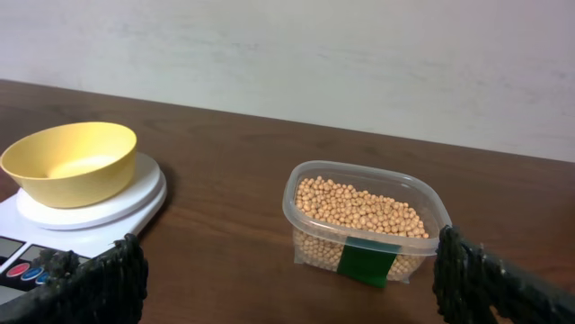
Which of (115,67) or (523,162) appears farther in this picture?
(115,67)

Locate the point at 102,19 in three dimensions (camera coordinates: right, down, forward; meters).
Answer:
(-0.361, -0.280, 0.574)

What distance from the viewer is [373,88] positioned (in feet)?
1.837

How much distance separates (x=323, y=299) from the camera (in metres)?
0.269

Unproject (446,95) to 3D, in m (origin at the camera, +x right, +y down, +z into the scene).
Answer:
(0.303, -0.121, 0.544)

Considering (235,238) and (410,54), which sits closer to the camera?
(235,238)

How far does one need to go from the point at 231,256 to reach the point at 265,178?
0.482 ft

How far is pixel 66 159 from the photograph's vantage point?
33.7cm

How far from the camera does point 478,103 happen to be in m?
0.542

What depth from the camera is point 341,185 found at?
13.21 inches

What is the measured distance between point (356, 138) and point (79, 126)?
0.445 metres

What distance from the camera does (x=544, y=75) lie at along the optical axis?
1.641 feet

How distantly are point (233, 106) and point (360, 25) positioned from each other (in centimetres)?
29.5

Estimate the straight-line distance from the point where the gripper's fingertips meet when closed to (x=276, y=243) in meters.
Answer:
0.235

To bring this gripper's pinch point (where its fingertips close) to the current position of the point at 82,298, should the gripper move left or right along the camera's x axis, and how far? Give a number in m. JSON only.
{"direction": "left", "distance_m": 0.049}

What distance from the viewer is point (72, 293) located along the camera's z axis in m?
0.067

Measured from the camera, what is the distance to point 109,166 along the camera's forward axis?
0.931ft

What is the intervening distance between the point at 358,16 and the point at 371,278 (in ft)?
1.406

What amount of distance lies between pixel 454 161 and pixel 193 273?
47.0cm

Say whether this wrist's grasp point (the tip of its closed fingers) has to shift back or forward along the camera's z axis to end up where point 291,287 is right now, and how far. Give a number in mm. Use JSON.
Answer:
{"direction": "forward", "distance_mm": 183}

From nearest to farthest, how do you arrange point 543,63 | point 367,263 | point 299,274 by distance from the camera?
point 367,263 < point 299,274 < point 543,63

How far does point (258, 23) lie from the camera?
535 millimetres

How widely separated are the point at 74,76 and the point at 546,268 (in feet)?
2.892

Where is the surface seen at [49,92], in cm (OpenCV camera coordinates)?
(-54.8, -15.9, 67.3)

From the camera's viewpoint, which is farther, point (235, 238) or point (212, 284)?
point (235, 238)

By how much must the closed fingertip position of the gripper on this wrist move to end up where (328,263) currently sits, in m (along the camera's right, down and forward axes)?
(0.043, 0.066, 0.190)

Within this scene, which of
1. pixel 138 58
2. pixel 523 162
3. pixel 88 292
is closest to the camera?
pixel 88 292
